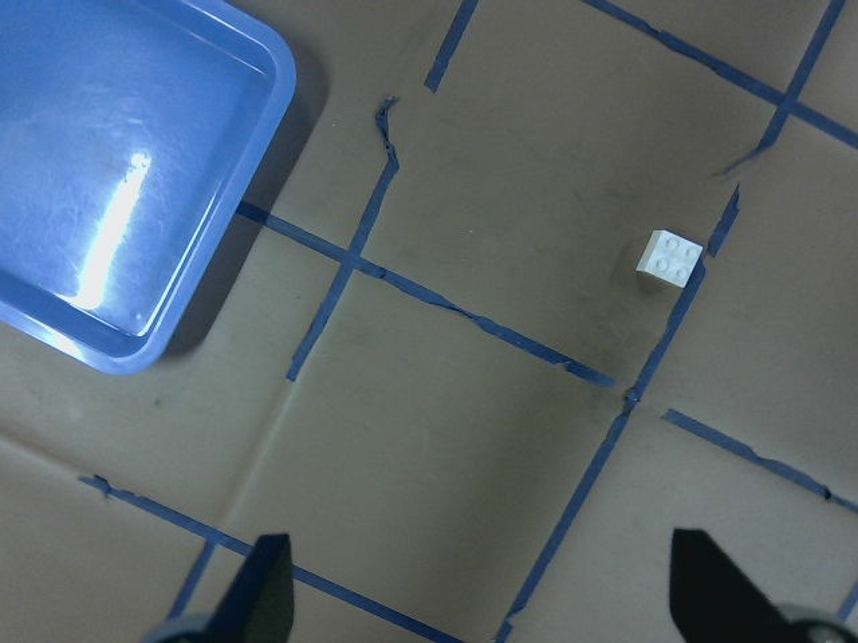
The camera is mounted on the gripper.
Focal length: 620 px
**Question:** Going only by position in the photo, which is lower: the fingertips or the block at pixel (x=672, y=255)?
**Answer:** The fingertips are lower in the photo.

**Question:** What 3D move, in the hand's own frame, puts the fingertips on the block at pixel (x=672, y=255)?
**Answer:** Using the gripper's own axes, the move from the fingertips to the block at pixel (x=672, y=255) is 6.2 inches right, 3.1 inches up and 11.4 inches forward.

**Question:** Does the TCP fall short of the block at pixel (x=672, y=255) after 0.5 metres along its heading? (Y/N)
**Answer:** N

